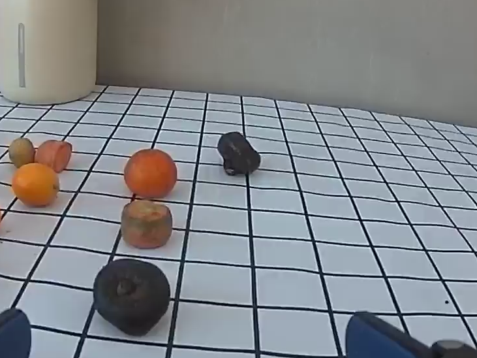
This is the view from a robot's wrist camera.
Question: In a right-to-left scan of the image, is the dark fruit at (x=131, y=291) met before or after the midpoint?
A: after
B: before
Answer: A

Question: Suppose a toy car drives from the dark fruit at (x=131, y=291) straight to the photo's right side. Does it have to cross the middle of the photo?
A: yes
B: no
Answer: A

